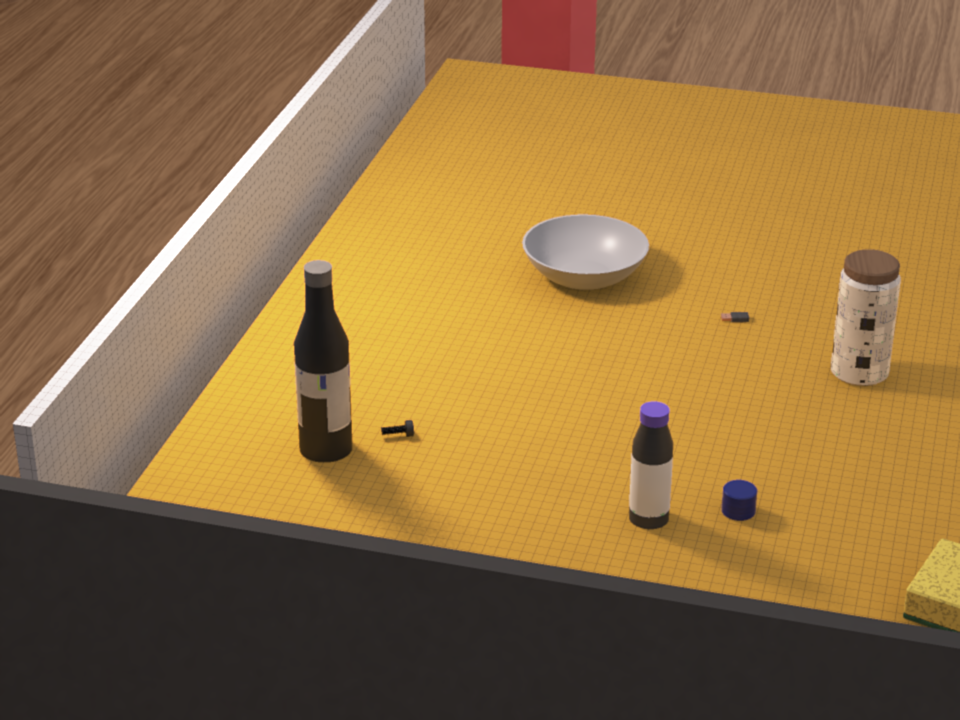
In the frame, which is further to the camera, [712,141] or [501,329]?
[712,141]

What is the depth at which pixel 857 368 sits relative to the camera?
2.36 metres

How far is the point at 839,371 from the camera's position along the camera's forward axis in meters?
2.38

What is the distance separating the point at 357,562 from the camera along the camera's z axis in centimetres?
168.6

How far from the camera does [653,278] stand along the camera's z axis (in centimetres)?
260.5

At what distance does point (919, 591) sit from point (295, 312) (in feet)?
2.96

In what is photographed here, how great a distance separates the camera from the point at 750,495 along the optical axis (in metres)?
2.14

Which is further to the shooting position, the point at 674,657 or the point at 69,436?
the point at 69,436

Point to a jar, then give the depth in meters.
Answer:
(866, 317), 2.326 meters

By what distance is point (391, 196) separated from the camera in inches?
110.45

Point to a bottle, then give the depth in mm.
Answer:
(651, 468), 2096 mm

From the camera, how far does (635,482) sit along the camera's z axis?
211.5 cm

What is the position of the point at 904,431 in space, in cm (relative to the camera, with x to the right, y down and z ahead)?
(48.3, 8.1, 229.8)

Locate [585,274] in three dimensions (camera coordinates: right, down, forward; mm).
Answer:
(132, -107, 2519)

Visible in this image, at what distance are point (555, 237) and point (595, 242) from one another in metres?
0.05

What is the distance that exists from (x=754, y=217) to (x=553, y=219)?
0.30 meters

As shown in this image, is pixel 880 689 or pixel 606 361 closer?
pixel 880 689

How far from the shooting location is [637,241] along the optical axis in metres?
2.62

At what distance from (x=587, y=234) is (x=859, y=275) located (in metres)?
0.46
